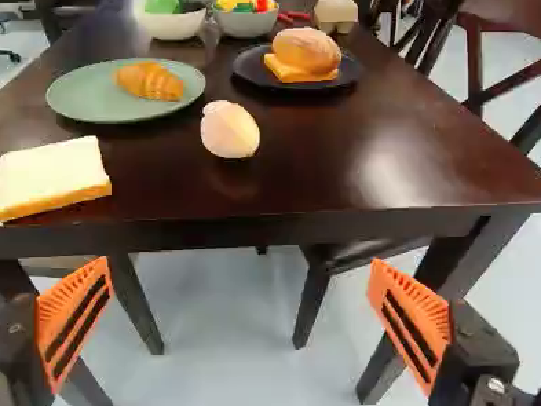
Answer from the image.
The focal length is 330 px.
The croissant lies, in relation to the round bun, on the left side of it in the image.
Moving the white bread slice over to the black plate near [249, 66] requires a horizontal shift in the frame to the right.
In the image, the round bun is, relative to the green plate near [87, 94], on the right.
Sliding the green plate near [87, 94] over to the white bread slice would move it in the image in this vertical direction: down.
versus the white bread slice, the black plate near [249, 66] in camera depth: farther
The depth of the white bread slice relative to the round bun, from the camera's perspective: closer.
